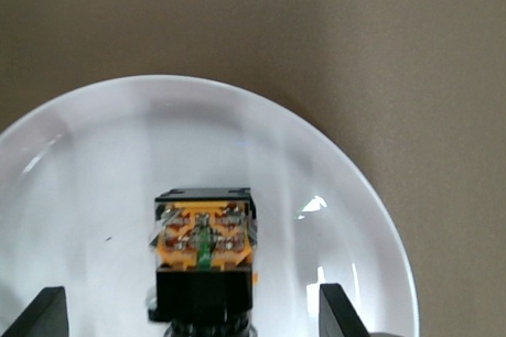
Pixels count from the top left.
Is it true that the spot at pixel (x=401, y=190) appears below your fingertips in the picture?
No
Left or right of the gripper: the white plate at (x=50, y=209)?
Left
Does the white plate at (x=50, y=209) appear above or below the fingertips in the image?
Above
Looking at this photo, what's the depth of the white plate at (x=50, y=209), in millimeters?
174 millimetres
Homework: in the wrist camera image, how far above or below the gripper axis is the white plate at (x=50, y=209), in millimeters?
Up 29 millimetres
